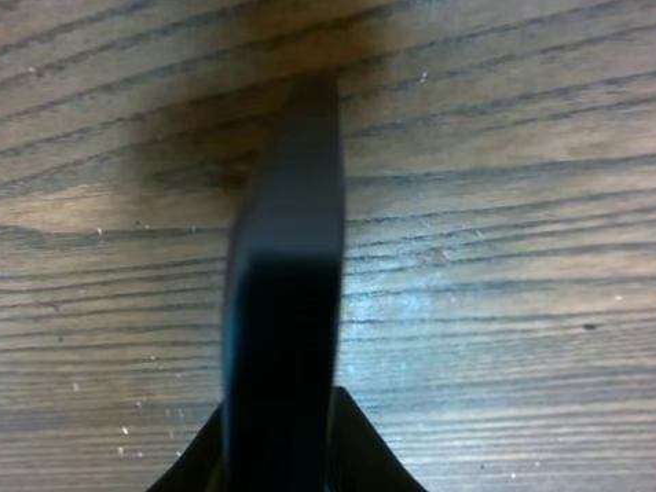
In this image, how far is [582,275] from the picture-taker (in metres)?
0.11

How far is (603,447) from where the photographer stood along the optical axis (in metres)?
0.14

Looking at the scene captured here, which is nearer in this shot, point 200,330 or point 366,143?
point 366,143

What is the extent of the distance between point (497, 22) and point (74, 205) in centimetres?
10.1

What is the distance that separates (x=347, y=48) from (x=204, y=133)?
0.04m

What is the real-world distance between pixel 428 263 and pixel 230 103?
0.06m

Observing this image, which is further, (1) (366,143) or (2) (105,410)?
(2) (105,410)

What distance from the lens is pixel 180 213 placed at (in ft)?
0.35

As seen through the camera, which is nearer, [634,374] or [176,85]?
[176,85]

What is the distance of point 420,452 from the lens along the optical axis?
14.7cm

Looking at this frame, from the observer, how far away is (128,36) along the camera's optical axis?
0.287ft

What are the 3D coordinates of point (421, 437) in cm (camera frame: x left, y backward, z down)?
(-2.9, -14.3, 6.1)

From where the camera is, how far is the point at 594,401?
0.14m

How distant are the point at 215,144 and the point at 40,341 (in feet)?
0.27

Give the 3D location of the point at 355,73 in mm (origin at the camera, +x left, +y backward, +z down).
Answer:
(-5, -91, -35)

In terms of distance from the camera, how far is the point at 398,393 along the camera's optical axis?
134 mm

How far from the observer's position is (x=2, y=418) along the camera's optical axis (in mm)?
142

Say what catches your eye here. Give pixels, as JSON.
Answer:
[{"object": "phone", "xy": [285, 274]}]
